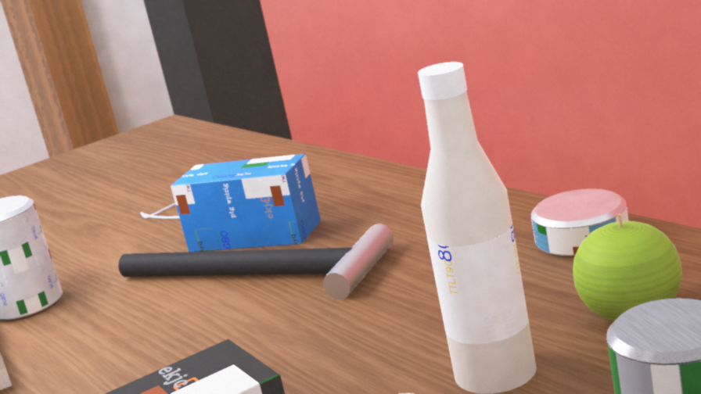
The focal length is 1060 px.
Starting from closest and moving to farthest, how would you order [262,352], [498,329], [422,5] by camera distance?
[498,329]
[262,352]
[422,5]

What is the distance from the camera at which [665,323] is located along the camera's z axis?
54.9cm

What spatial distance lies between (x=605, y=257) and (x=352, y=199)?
0.469m

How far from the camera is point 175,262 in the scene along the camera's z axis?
3.532ft

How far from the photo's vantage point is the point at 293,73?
1880 millimetres

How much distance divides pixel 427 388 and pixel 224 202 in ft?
1.348

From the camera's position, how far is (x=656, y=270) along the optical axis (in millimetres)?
770

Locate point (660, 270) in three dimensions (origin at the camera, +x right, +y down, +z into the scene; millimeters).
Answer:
(225, 53, 771)

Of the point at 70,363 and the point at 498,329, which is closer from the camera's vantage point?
the point at 498,329

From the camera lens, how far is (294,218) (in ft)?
3.607

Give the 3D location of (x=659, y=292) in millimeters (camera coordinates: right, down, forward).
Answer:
(225, 70, 774)

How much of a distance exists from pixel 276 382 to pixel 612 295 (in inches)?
9.94

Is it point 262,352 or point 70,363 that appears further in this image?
point 70,363

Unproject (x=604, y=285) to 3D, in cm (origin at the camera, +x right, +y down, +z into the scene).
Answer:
(18.5, 6.5, 77.8)

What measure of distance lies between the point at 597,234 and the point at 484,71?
2.240ft

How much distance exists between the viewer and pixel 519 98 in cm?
141.4

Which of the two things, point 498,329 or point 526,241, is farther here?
point 526,241

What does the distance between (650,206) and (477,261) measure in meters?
0.634

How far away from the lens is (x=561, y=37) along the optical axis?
1.312 meters

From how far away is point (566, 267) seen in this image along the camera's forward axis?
3.031 ft

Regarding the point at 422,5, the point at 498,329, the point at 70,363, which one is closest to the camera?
the point at 498,329

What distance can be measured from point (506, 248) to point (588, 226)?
0.220 m

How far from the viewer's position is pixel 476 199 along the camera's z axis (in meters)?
0.709
